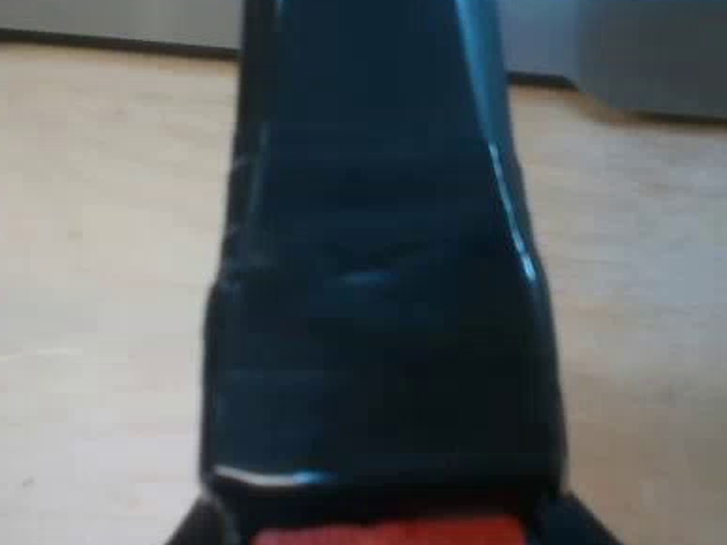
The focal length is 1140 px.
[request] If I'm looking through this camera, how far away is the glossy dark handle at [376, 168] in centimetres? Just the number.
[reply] 8.8
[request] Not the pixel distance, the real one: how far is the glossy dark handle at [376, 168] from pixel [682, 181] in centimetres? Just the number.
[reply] 20.1
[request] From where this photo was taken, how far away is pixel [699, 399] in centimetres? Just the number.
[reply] 25.9
